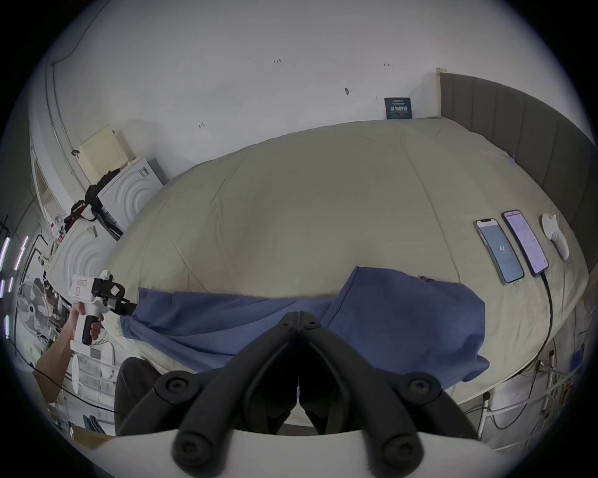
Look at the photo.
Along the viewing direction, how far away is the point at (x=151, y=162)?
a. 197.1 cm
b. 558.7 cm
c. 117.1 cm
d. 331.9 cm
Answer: c
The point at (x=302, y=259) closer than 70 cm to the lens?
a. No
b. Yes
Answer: b
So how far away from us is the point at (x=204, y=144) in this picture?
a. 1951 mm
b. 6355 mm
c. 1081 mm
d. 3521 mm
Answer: c
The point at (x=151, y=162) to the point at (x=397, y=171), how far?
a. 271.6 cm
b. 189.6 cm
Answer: b
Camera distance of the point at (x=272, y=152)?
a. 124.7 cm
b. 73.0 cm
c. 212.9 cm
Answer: b
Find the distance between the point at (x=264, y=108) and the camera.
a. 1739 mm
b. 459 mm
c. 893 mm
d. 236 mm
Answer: c
